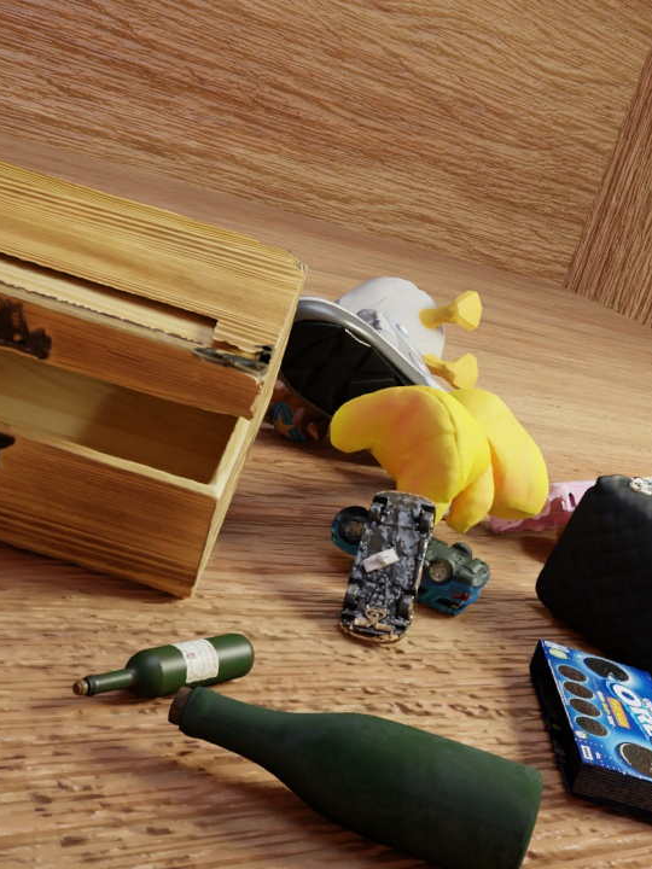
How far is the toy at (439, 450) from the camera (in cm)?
85.0
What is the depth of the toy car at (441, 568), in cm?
79.6
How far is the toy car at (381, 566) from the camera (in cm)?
73.7
